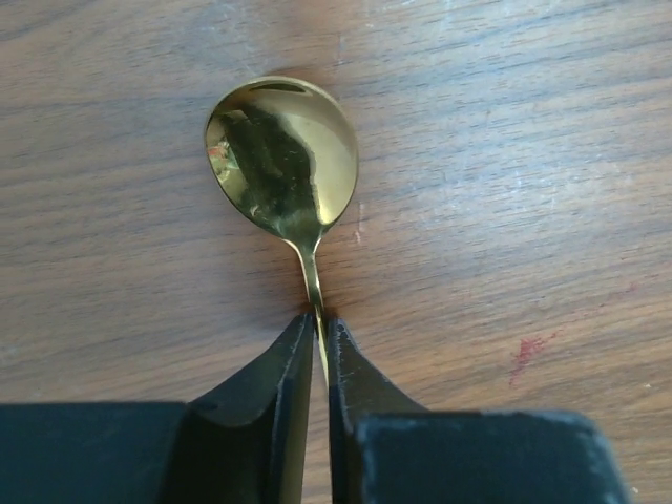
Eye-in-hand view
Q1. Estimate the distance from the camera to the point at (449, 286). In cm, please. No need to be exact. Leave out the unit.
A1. 14

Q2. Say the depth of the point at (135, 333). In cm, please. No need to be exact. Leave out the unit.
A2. 15

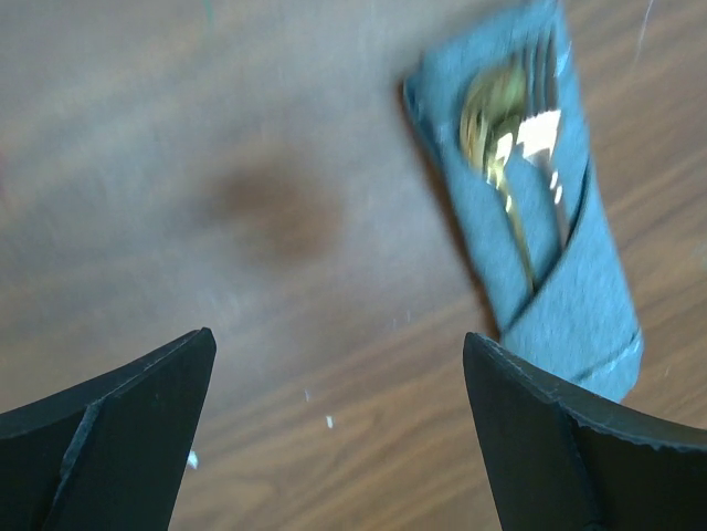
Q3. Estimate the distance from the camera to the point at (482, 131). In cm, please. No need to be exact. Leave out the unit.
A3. 20

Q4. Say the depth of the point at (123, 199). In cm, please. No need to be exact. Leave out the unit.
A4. 21

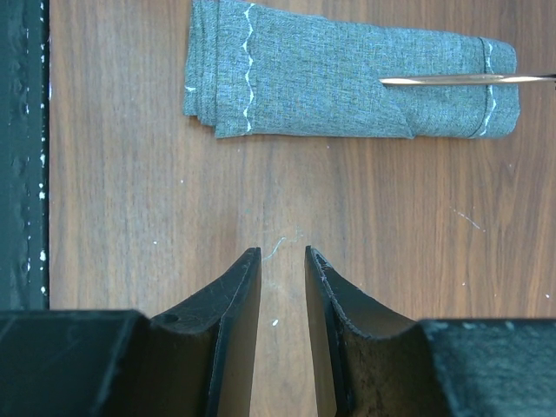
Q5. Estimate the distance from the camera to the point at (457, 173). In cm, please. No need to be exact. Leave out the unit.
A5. 30

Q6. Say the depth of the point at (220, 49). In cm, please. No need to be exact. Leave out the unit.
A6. 22

